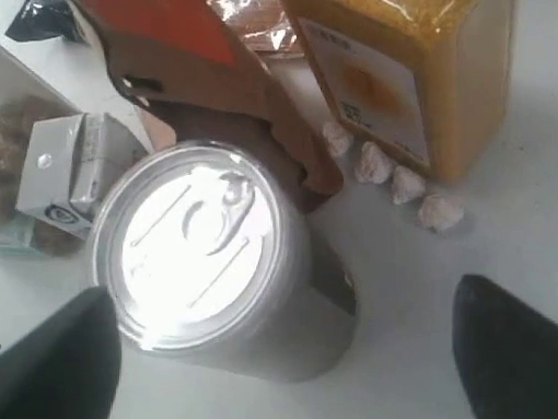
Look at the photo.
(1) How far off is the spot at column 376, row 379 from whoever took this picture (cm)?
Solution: approx. 25.7 centimetres
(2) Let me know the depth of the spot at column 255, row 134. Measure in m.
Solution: approx. 0.214 metres
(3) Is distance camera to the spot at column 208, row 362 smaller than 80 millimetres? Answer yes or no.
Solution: no
